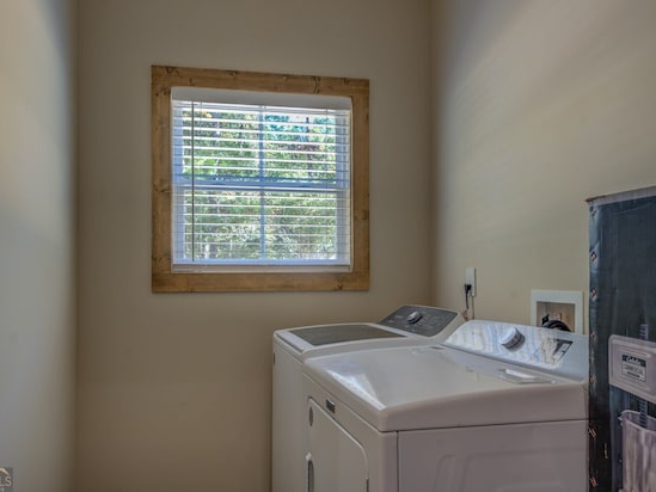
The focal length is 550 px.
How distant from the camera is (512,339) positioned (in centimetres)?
162

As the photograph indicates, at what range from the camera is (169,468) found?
2.46 meters

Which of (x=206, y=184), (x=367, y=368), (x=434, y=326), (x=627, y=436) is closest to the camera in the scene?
(x=627, y=436)

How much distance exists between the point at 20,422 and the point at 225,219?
1223 mm

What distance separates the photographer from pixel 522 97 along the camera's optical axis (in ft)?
6.33

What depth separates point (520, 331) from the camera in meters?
1.62

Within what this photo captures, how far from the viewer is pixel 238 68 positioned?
2562 mm

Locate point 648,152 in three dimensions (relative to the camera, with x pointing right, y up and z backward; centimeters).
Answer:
(79, 23, -136)

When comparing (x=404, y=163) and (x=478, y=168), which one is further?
(x=404, y=163)

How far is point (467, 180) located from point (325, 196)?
0.70 meters

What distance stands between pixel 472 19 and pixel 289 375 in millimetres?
1644

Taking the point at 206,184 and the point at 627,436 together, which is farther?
the point at 206,184

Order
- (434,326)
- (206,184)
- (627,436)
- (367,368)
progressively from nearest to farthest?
(627,436), (367,368), (434,326), (206,184)

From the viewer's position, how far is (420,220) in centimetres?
275

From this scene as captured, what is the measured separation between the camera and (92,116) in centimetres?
242

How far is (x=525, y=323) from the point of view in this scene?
190 cm

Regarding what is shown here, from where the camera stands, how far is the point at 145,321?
2451mm

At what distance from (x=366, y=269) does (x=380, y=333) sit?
55cm

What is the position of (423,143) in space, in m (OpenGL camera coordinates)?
(0.48, 0.51, -2.76)

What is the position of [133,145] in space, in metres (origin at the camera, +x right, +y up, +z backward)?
(-0.88, 0.46, -2.46)

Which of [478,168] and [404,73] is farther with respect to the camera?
[404,73]

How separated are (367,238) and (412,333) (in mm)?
658

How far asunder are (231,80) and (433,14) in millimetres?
1070
